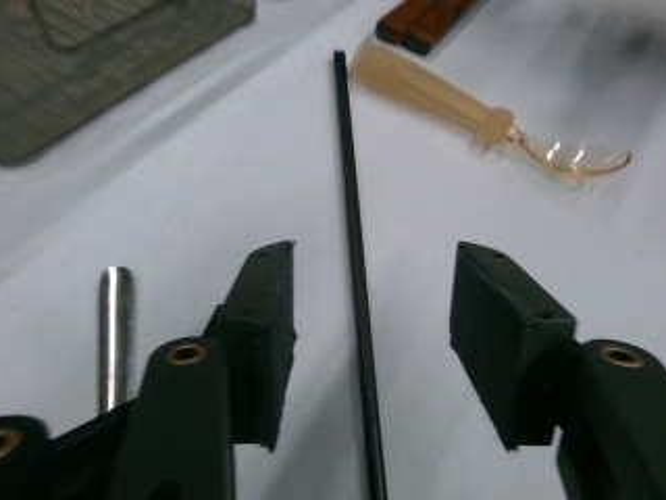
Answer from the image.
**Question:** quick q: the metal handle seen at (117, 336) farther from cam than the thin black chopstick seen at (352, 209)? True or false?
**Answer:** False

**Question:** How far off is pixel (338, 46) from whoever took this picture, in centimetres? Round it. Digits only.
**Answer:** 24

**Question:** Report the depth value at pixel (581, 469). [centimetres] Round it. Digits only.
**Answer:** 6

**Question:** Say the depth of pixel (90, 146). [centimetres] Round it. Digits only.
**Answer:** 18

**Question:** What distance separates pixel (525, 140) from the camera, in centimetres? Round it. Digits only.
**Answer:** 20

**Question:** Which one is less deep in the scene, pixel (1, 134) or pixel (598, 176)?
**Answer:** pixel (1, 134)

**Question:** Need depth of pixel (265, 86) from the camera. [centimetres] Round it. Digits only.
**Answer:** 21

